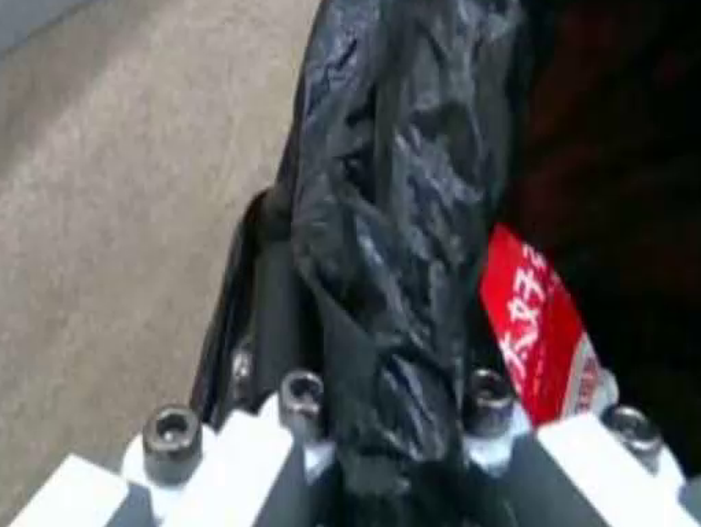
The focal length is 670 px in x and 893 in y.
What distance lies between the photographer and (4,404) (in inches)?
17.41

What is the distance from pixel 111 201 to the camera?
51.8 centimetres

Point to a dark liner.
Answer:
(414, 84)

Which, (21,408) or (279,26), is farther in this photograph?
(279,26)

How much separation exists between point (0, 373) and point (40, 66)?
209 millimetres

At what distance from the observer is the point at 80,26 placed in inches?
22.44

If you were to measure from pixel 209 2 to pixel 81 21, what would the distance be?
11.8cm

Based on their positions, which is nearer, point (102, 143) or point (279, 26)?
point (102, 143)

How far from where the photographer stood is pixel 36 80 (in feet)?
1.772

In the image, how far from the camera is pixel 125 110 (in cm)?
55.2

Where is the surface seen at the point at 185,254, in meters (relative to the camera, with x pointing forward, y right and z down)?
(0.517, -0.130, -0.005)

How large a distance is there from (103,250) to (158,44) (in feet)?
0.539

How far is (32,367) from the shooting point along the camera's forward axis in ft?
1.497

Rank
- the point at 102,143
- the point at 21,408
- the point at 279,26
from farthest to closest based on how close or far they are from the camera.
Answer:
1. the point at 279,26
2. the point at 102,143
3. the point at 21,408

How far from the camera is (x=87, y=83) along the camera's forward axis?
0.552 m

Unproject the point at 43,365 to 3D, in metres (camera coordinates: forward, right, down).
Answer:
(0.458, -0.218, 0.055)

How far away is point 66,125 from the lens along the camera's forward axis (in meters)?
0.533

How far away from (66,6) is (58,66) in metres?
0.041

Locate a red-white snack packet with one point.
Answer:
[532,331]
